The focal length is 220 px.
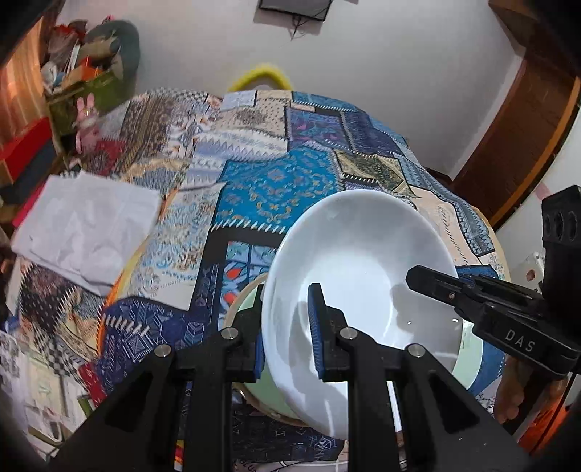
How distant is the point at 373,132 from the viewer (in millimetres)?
674

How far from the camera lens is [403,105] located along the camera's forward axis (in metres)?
1.388

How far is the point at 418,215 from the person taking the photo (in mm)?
136

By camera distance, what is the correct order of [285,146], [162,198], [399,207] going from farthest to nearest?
[285,146] → [162,198] → [399,207]

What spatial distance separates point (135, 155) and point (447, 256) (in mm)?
797

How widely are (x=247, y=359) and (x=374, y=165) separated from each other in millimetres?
608

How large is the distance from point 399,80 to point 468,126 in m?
1.007

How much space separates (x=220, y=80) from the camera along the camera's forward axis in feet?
3.771

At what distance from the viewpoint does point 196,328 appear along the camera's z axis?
20.1 cm

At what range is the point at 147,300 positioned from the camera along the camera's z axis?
0.207 meters

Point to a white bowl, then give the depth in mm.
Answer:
[359,276], 147 mm

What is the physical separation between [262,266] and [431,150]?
2.211 metres

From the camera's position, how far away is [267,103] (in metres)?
0.674

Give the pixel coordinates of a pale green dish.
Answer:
[276,395]

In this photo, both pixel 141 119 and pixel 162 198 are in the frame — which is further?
pixel 141 119

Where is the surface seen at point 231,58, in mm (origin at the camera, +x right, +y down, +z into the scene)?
(-374, -1102, 1041)

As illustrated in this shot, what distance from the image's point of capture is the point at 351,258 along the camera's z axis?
0.478 ft

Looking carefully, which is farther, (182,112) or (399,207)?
(182,112)

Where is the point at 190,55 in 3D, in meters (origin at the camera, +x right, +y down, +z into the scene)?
(-0.637, -1.130, 0.952)
